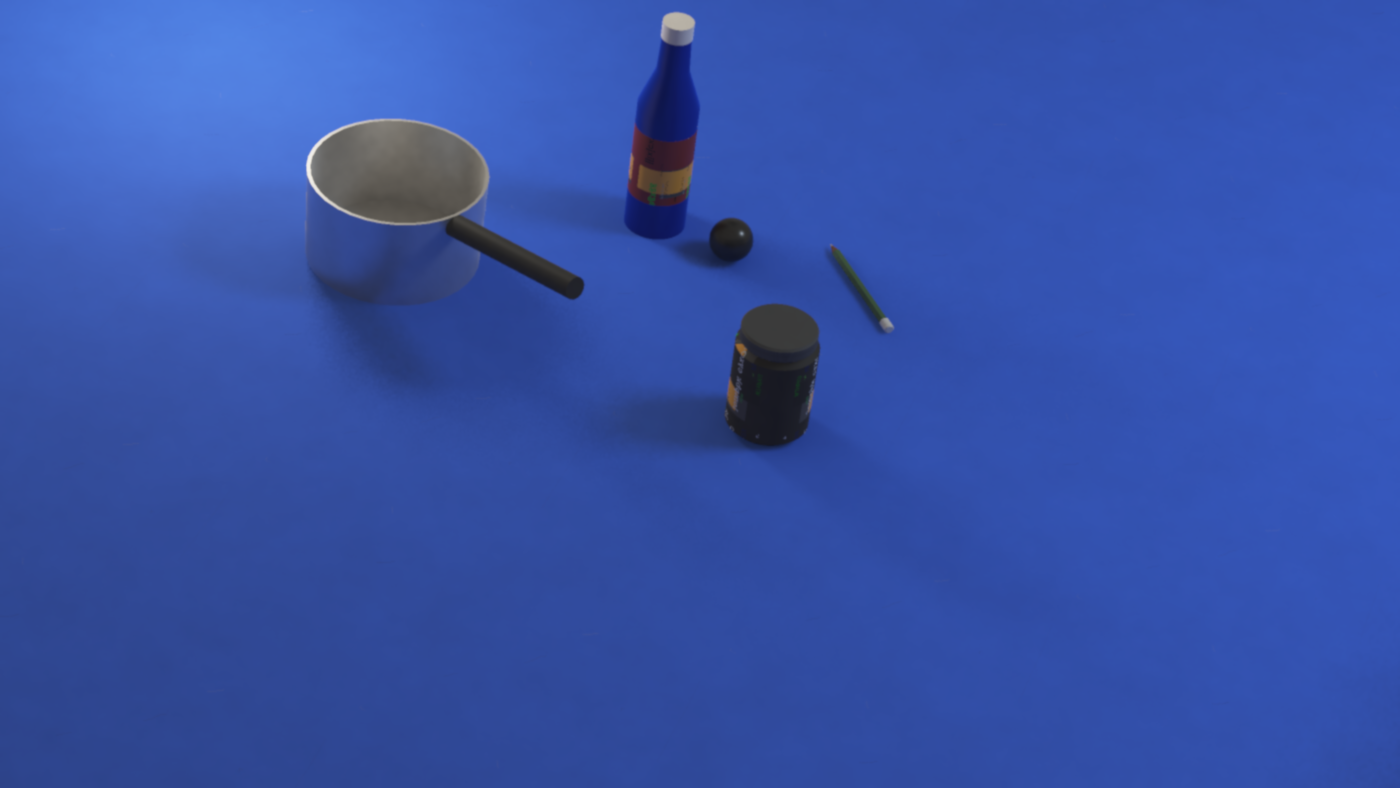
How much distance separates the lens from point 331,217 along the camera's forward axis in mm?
3488

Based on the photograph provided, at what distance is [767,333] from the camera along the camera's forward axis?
336.9cm

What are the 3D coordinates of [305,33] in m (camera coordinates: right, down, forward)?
(-0.402, -0.368, 3.865)

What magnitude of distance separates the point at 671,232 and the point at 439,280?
0.834 ft

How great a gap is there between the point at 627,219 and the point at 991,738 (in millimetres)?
747

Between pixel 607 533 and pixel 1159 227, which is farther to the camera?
pixel 1159 227

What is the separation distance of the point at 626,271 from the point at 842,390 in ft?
0.837

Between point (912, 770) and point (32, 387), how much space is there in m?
0.873

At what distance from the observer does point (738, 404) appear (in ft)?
11.166

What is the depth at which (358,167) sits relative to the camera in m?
3.614

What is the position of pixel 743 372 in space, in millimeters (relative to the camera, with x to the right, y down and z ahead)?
(39, -19, 3380)

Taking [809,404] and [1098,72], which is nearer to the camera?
[809,404]

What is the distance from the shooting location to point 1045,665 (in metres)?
3.231

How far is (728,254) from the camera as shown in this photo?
3.612 m

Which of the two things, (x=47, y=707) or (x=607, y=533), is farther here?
(x=607, y=533)

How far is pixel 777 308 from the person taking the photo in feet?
11.153

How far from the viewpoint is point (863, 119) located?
3.850 m
